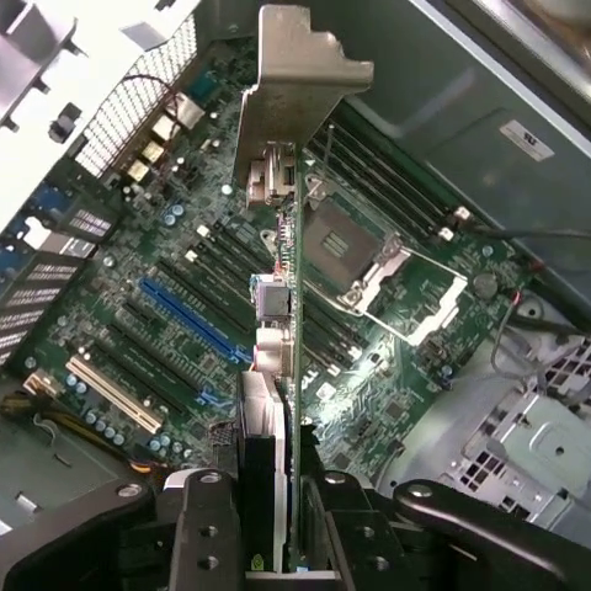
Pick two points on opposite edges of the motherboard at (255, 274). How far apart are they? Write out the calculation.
Real size ≈ 31.8 cm
Opposite edges: (124, 450), (367, 125)
Apparent size = √((367 − 124)² + (450 − 125)²) = 406 px
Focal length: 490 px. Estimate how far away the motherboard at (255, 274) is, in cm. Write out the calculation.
Distance = focal length × real size / apparent size = 490 × 31.8 / 406 = 38.4 cm
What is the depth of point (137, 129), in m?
0.335
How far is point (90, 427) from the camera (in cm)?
37.8
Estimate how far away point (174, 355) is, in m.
0.380
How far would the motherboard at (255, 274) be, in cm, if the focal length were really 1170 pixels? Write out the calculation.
Distance = focal length × real size / apparent size = 1170 × 31.8 / 406 = 91.6 cm
